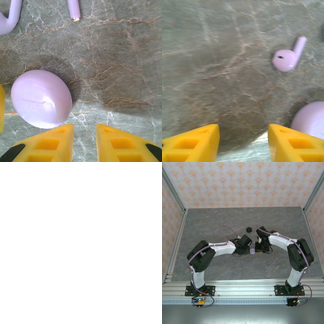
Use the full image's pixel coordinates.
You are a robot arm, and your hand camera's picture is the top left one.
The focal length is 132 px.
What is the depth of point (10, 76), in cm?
11.9
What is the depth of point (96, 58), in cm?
9.1
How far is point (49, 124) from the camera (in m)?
0.098
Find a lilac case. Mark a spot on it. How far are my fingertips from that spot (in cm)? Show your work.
Where the fingertips would meet: at (85, 129), depth ~ 9.3 cm
Lilac case: at (41, 98), depth ~ 9.1 cm
Ahead = object depth - fingertip depth = 9.1 - 9.3 = -0.2 cm
Right of the fingertips ~ -3.0 cm
Down from the fingertips ~ -2.2 cm
Distance = sqrt(ahead**2 + right**2 + down**2) = sqrt((-0.2)**2 + (-3.0)**2 + (-2.2)**2) = 3.7 cm
